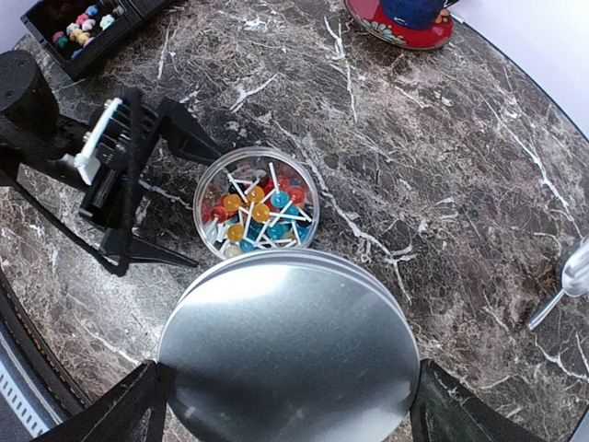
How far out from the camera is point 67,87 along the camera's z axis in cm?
34.1

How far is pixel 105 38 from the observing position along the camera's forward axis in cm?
31.5

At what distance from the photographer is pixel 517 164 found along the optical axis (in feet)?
1.039

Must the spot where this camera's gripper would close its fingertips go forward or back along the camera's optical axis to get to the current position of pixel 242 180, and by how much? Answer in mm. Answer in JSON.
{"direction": "forward", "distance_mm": 165}

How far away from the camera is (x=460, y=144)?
32.0cm

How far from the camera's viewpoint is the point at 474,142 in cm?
32.1

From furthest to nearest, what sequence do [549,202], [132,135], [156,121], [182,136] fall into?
[549,202], [182,136], [156,121], [132,135]

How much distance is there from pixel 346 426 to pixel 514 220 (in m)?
0.336

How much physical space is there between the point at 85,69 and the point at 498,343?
59.6 centimetres

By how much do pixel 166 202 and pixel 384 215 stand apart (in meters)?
0.220

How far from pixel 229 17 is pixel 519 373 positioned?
0.573 metres

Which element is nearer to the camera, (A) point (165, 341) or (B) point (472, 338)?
(A) point (165, 341)

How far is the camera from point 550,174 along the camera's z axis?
0.314 metres

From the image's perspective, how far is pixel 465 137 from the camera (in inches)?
12.70

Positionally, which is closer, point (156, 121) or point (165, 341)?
point (165, 341)

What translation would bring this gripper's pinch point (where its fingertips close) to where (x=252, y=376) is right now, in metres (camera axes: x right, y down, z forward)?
(-0.010, -0.007, -0.009)

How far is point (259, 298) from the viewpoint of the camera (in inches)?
3.31

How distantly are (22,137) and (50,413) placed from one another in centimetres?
30.9

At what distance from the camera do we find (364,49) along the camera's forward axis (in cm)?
34.7

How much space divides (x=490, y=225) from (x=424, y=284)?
0.109m

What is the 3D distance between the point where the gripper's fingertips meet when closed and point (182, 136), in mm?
221

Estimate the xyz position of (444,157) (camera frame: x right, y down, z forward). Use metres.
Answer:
(0.177, -0.071, 0.316)

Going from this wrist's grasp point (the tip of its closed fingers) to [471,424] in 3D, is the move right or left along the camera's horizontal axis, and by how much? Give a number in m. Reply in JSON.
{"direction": "right", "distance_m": 0.044}

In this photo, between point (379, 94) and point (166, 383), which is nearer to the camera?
point (166, 383)

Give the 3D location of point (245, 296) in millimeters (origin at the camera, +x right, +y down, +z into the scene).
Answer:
(-11, 21, 84)

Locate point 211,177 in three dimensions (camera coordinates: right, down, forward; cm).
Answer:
(-6.3, -3.7, 25.9)

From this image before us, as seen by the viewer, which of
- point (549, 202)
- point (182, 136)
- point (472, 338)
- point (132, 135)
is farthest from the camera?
point (549, 202)
